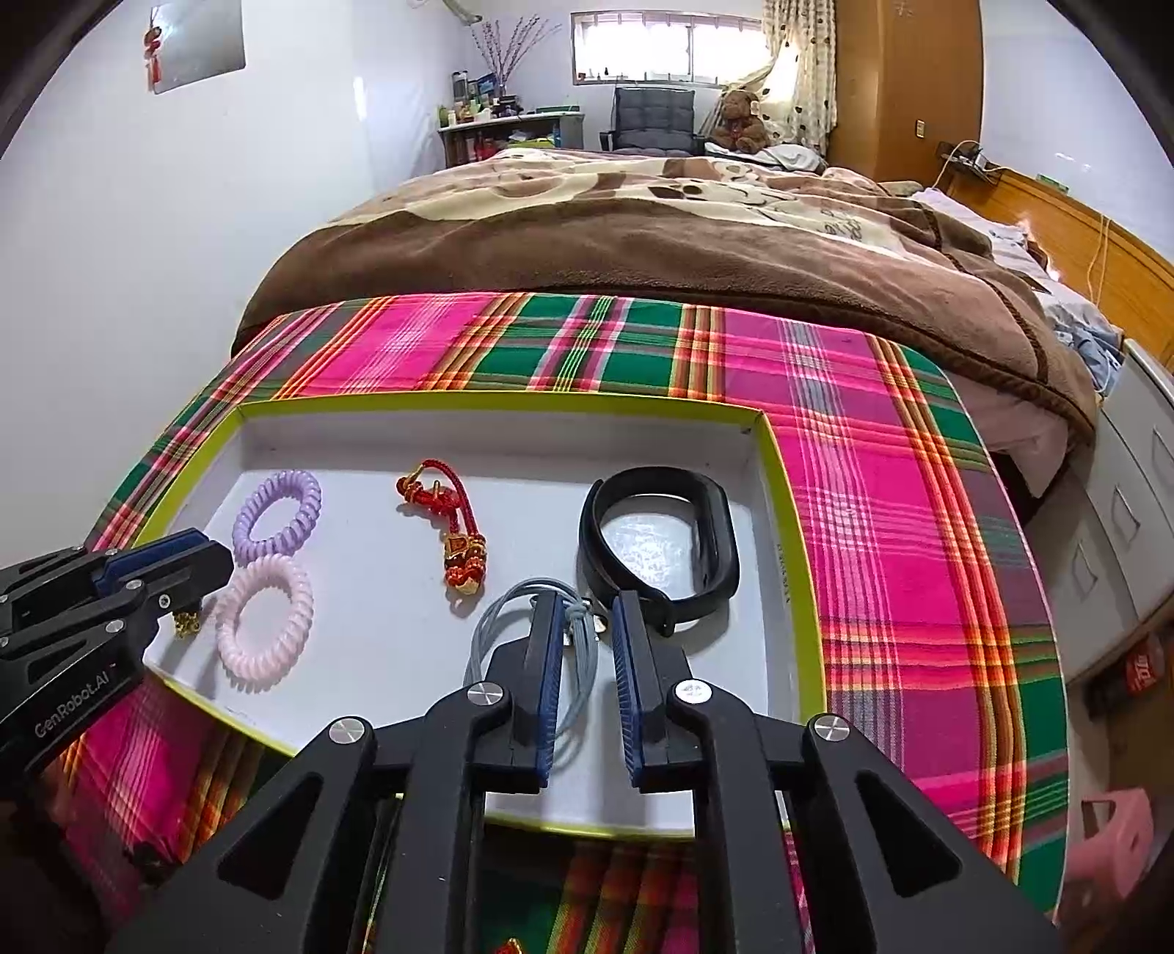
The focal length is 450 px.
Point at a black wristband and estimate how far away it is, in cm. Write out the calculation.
Pixel: (605, 571)
Edge pixels: (583, 563), (734, 537)
Apparent span = sqrt((734 - 583)^2 + (563 - 537)^2) = 153 px
True span ≈ 5.1 cm
Distance = focal length * true span / apparent span = 450 * 5.1 / 153 = 15.0 cm
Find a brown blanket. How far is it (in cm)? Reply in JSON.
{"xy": [829, 249], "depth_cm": 59.5}
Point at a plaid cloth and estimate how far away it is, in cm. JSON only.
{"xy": [939, 647], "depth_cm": 12.7}
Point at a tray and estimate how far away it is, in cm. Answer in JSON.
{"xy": [385, 650], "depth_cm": 14.0}
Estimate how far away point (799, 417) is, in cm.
21.6
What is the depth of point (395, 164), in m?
1.642
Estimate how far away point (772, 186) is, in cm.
92.4
